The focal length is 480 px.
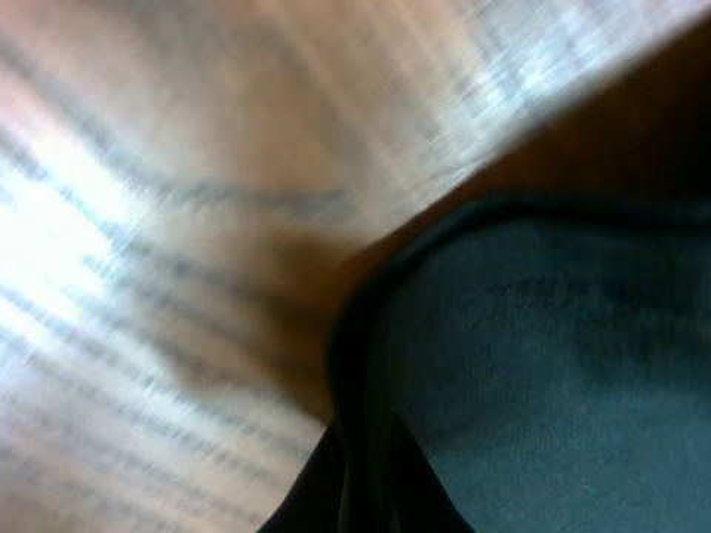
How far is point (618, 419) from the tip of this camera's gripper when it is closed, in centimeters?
5.2

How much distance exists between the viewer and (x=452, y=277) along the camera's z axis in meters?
0.082

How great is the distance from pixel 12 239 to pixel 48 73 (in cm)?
2.6

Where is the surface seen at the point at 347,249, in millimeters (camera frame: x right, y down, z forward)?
(-1, -3, 79)

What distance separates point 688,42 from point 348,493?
0.271 ft

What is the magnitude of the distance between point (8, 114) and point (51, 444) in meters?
0.060

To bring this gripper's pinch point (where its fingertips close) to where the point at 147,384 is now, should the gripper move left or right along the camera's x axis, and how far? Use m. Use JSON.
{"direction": "left", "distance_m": 0.039}

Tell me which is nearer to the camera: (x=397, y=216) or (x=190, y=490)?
(x=397, y=216)

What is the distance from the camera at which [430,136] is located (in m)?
0.073

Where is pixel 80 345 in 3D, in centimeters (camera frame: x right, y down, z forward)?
(-4.7, 1.3, 8.3)

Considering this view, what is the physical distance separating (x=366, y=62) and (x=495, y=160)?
0.082ft

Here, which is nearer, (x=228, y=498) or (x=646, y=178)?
(x=646, y=178)

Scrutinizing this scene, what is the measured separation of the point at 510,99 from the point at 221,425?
0.253 ft

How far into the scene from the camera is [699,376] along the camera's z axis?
9.2 centimetres

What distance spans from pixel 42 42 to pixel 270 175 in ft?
0.110

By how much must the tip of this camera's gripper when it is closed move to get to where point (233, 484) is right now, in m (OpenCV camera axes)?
(-0.027, 0.011, 0.004)

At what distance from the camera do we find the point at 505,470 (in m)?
0.101

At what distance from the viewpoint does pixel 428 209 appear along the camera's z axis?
78 millimetres

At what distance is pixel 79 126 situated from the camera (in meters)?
0.068

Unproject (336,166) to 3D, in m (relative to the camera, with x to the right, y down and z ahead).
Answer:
(-0.003, -0.015, 0.074)

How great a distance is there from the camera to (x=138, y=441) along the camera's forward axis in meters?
0.093

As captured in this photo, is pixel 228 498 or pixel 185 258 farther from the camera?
pixel 228 498

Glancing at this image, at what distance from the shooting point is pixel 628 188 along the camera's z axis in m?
0.078

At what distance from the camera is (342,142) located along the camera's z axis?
0.072 metres
